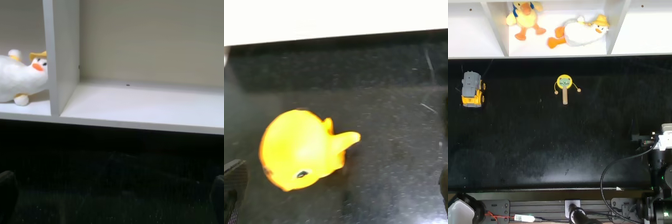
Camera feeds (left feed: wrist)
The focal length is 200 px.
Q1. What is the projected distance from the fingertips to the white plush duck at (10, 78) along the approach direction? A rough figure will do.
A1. 219 millimetres

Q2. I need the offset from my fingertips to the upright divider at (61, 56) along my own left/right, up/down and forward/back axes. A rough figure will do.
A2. Left: 85 millimetres, up: 5 millimetres and forward: 235 millimetres

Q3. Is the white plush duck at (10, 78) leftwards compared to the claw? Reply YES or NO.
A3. YES

